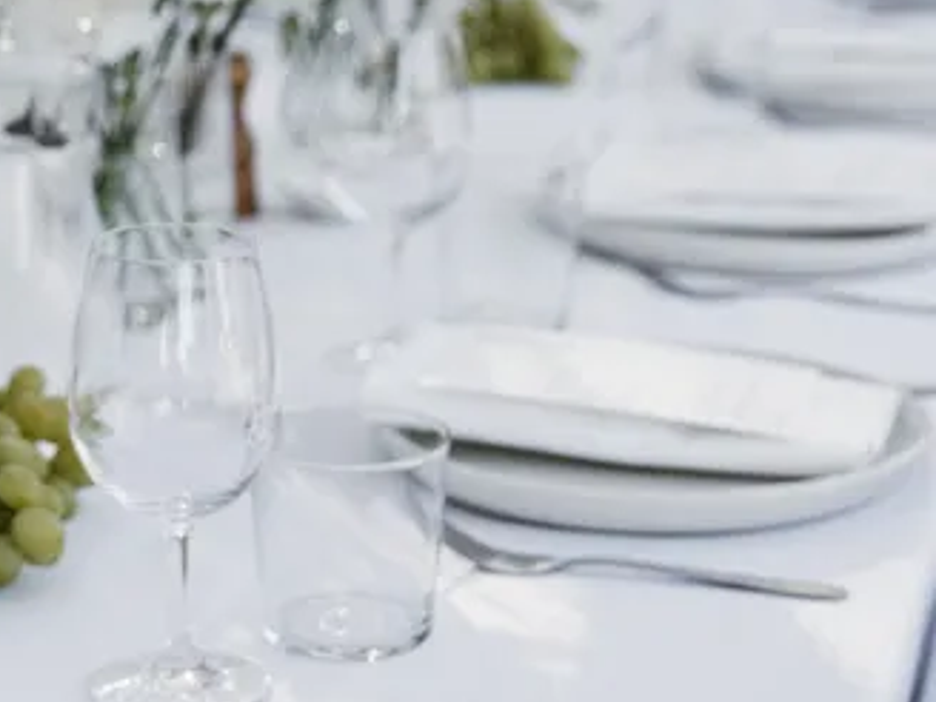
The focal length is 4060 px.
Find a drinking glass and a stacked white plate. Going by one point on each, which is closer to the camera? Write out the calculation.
Drinking glass: pixel (175, 423), depth ≈ 153.9 cm
Stacked white plate: pixel (646, 432), depth ≈ 184.8 cm
Comparison: 153.9 < 184.8
Closer: drinking glass
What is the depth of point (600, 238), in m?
2.359
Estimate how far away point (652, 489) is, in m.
1.790
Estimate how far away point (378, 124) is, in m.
2.066
